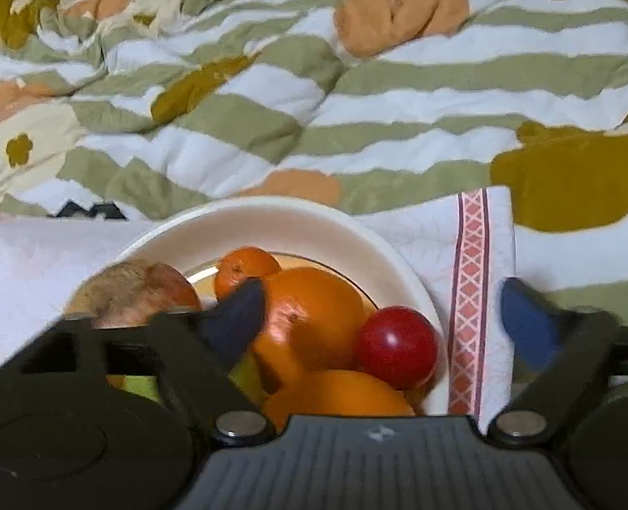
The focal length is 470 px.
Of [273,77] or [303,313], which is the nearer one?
[303,313]

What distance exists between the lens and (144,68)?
779mm

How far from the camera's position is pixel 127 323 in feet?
0.62

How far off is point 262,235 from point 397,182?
23.3cm

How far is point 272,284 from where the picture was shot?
0.662ft

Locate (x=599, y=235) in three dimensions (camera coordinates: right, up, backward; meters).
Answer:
(0.213, 0.008, -0.315)

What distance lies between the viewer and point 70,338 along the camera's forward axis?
0.09 meters

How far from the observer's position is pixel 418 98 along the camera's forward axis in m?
0.59

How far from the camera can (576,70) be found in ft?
1.70

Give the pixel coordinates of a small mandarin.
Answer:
(245,269)

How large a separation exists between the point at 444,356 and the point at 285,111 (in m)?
0.49

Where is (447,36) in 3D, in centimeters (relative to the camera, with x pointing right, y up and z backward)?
(19.8, 32.7, -64.7)

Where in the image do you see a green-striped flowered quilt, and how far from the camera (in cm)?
[373,80], 64.2 cm

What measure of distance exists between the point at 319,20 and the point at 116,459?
2.328 ft

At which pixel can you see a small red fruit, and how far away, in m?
(395, 345), 0.169 m

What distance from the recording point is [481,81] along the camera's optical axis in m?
0.57

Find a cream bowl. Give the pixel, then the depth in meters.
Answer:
(309, 221), 0.241 meters

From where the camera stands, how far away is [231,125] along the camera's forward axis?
1.911ft

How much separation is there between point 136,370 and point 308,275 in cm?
11.8

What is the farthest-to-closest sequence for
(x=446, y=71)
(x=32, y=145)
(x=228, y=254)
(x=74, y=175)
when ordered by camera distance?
1. (x=32, y=145)
2. (x=74, y=175)
3. (x=446, y=71)
4. (x=228, y=254)

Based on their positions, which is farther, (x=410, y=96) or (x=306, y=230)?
(x=410, y=96)
